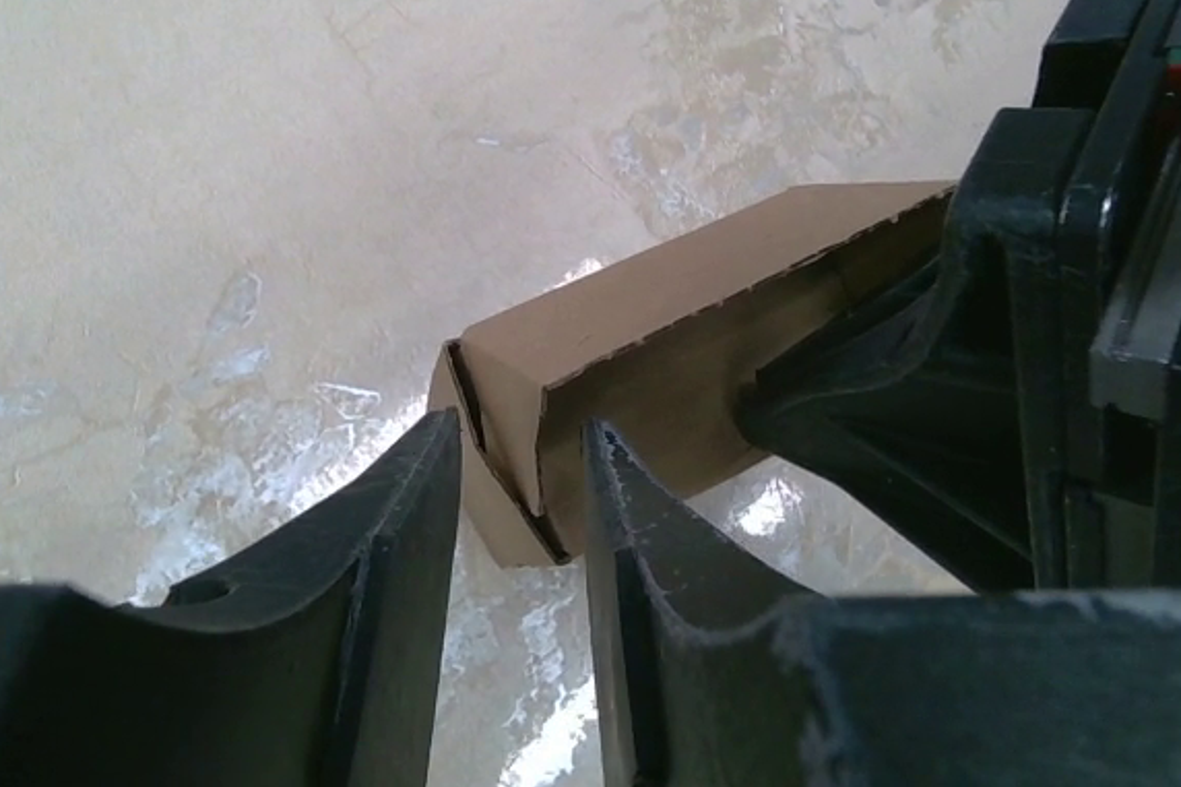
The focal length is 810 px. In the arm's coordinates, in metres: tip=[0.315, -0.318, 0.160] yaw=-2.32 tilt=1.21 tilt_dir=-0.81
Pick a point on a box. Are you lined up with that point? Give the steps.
Box: pixel (696, 296)
Going straight down, the gripper lands at: (498, 467)
Offset right in the picture ≈ 0.037 m
Offset up in the picture ≈ 0.032 m
Picture right, in the arm's axes = (cos(yaw), sin(yaw)) = (cos(-2.32), sin(-2.32)) = (-0.681, -0.732)
Picture up, in the arm's axes = (-sin(yaw), cos(yaw)) = (0.732, -0.681)
Move = offset right × picture right + offset up × picture up = 0.037 × (-0.681, -0.732) + 0.032 × (0.732, -0.681) = (-0.002, -0.049) m
Goal = tip + move = (0.315, -0.318) + (-0.002, -0.049) = (0.313, -0.367) m
Length of the move = √((-0.002)² + (-0.049)²) = 0.049 m
Lined up (within 0.02 m)? 0.049 ≥ 0.02, so no
